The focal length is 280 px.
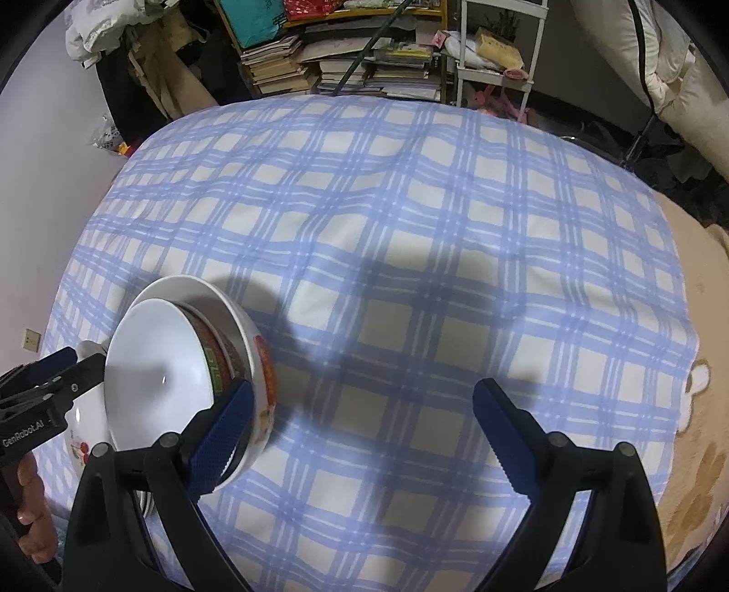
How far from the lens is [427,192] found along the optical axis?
190mm

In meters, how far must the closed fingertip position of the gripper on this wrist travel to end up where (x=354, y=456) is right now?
0.052

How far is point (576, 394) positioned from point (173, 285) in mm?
253

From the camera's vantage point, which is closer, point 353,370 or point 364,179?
point 353,370

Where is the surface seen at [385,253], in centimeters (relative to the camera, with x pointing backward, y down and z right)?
(-17.8, -3.1, 1.3)

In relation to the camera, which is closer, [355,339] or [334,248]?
[355,339]

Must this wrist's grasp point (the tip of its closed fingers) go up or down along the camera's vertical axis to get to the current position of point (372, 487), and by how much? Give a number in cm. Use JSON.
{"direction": "down", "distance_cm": 6.9}

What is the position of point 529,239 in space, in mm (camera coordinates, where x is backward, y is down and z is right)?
(-168, -43, 114)

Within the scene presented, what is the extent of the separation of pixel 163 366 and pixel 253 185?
166 mm

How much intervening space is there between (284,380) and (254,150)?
226 millimetres

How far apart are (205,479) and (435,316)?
14.0 cm

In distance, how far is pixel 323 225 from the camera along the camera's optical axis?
0.627 ft

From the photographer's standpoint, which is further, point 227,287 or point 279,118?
point 279,118

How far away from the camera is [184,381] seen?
15.1 centimetres

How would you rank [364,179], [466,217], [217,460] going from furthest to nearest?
[364,179] → [466,217] → [217,460]

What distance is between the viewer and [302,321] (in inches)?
6.71

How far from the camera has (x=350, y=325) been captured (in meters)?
0.165

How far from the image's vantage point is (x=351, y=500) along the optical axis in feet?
0.434

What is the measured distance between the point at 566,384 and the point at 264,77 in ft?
3.490

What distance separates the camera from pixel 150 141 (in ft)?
1.085

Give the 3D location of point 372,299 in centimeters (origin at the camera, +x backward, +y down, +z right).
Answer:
(-16.9, -0.1, 0.5)

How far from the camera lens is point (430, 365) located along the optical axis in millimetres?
152

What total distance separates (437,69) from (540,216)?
2.607 ft

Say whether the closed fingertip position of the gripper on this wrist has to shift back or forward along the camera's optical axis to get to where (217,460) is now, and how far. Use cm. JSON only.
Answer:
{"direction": "back", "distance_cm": 5.8}

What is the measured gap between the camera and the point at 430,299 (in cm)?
16.4

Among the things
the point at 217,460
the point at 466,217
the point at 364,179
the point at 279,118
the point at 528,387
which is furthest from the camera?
the point at 279,118

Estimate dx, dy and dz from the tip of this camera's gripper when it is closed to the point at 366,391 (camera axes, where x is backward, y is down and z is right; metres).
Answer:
(-0.023, 0.014, 0.000)
